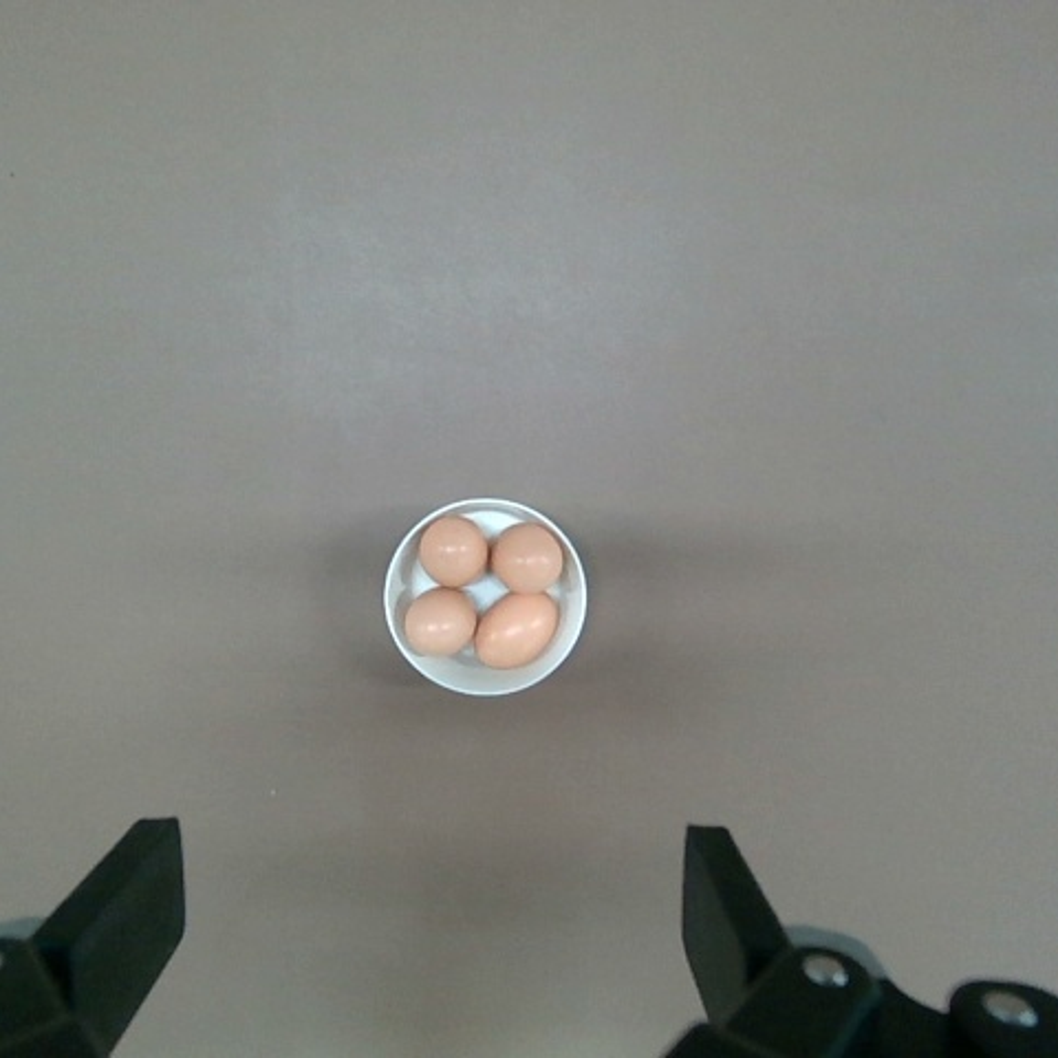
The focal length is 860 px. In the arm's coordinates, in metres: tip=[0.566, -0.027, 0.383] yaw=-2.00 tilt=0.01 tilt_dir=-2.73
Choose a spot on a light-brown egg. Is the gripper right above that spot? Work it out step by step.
Light-brown egg: pixel (455, 545)
Going straight down, the gripper lands at: (468, 563)
Offset right in the picture ≈ -0.007 m
Offset up in the picture ≈ 0.011 m
Picture right, in the arm's axes = (cos(yaw), sin(yaw)) = (cos(-2.00), sin(-2.00)) = (-0.416, -0.909)
Picture up, in the arm's axes = (-sin(yaw), cos(yaw)) = (0.909, -0.416)
Move = offset right · picture right + offset up · picture up = -0.007 · (-0.416, -0.909) + 0.011 · (0.909, -0.416) = (0.013, 0.002) m
New position = tip + move = (0.566, -0.027) + (0.013, 0.002) = (0.579, -0.025) m
Length of the move = √(0.013² + 0.002²) = 0.013 m
Lined up (within 0.02 m)? 0.013 < 0.02, so yes
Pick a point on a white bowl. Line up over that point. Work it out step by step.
White bowl: pixel (459, 673)
Going straight down, the gripper lands at: (468, 563)
Offset right in the picture ≈ -0.006 m
Offset up in the picture ≈ -0.070 m
Picture right, in the arm's axes = (cos(yaw), sin(yaw)) = (cos(-2.00), sin(-2.00)) = (-0.416, -0.909)
Picture up, in the arm's axes = (-sin(yaw), cos(yaw)) = (0.909, -0.416)
Move = offset right · picture right + offset up · picture up = -0.006 · (-0.416, -0.909) + (-0.070) · (0.909, -0.416) = (-0.061, 0.035) m
New position = tip + move = (0.566, -0.027) + (-0.061, 0.035) = (0.505, 0.008) m
Length of the move = √((-0.061)² + 0.035²) = 0.070 m
Lined up before moving (within 0.02 m)? 0.070 ≥ 0.02, so no
